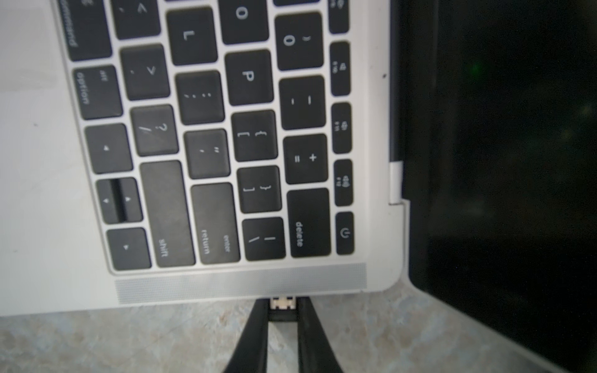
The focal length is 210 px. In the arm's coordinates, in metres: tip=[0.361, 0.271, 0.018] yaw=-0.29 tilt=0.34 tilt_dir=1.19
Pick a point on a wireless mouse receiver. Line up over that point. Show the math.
Wireless mouse receiver: pixel (282, 316)
Where the gripper would land: (286, 305)
Error right in the picture ≈ -0.002 m
Error up in the picture ≈ -0.005 m
Picture right, in the arm's axes = (cos(yaw), sin(yaw)) = (cos(-0.29), sin(-0.29)) = (0.958, -0.286)
Picture up, in the arm's axes = (-sin(yaw), cos(yaw)) = (0.286, 0.958)
Move = error right × picture right + error up × picture up = -0.002 × (0.958, -0.286) + (-0.005) × (0.286, 0.958) = (-0.003, -0.004) m
Goal = tip + move = (0.361, 0.271) + (-0.003, -0.004) = (0.358, 0.267) m
Length of the move = √((-0.003)² + (-0.004)²) = 0.005 m
Lined up before the move (within 0.02 m)? 0.005 < 0.02, so yes
